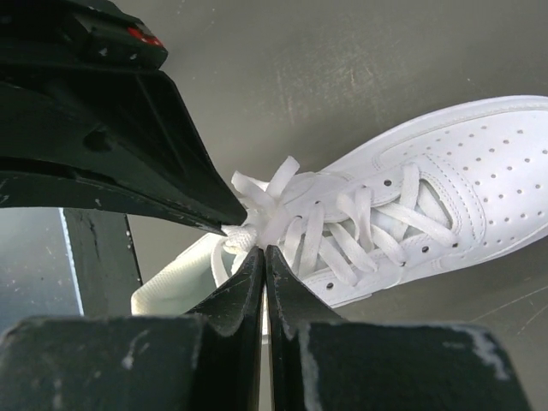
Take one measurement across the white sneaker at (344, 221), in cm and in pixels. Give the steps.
True size: about 8.5 cm
Endpoints: (328, 166), (368, 296)
Size in pixels = sqrt((368 - 328)^2 + (296 - 166)^2) = 136 px
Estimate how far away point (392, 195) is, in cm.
17.4
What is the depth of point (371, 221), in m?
0.17
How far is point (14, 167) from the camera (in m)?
0.10
